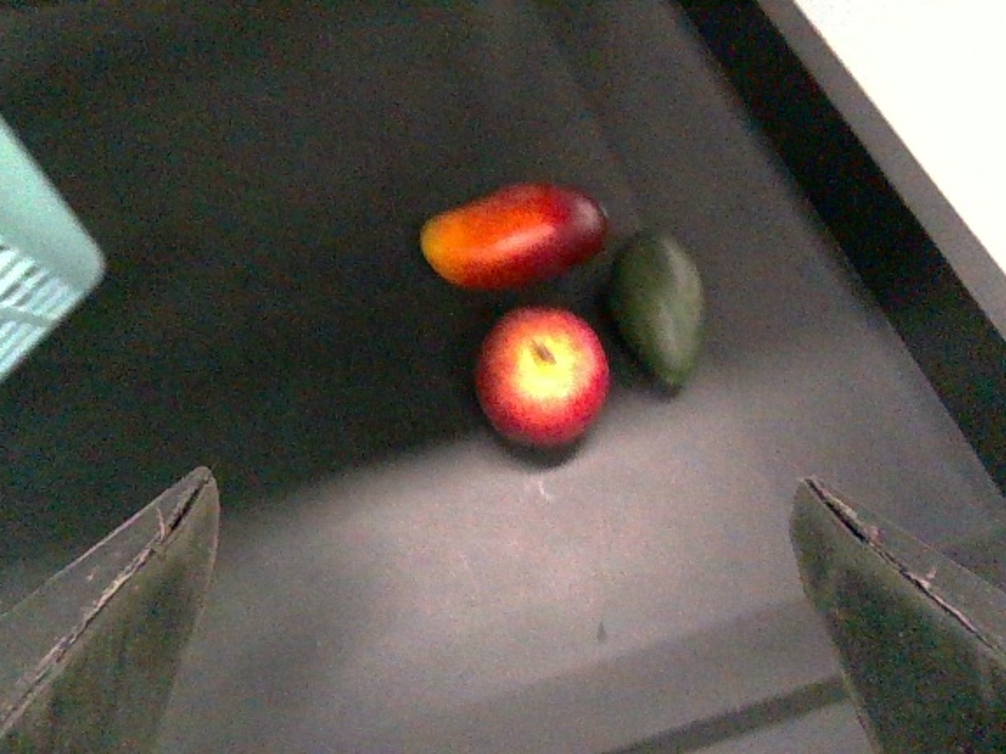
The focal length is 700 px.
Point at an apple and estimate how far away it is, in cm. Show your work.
Location: (541, 373)
Edge pixels: (542, 308), (542, 446)
Span in pixels = 446 - 308 = 138 px
Actual span ≈ 8.0 cm
Distance = focal length · actual span / span in pixels = 700 · 8.0 / 138 = 40.6 cm
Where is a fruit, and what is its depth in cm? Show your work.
Location: (525, 233)
Edge pixels: (430, 264), (600, 208)
Span in pixels = √((600 - 430)² + (264 - 208)²) = 179 px
Actual span ≈ 11.9 cm
Distance = focal length · actual span / span in pixels = 700 · 11.9 / 179 = 46.5 cm
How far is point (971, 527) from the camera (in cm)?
40.6
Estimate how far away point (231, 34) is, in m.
0.62
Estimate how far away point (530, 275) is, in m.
0.46
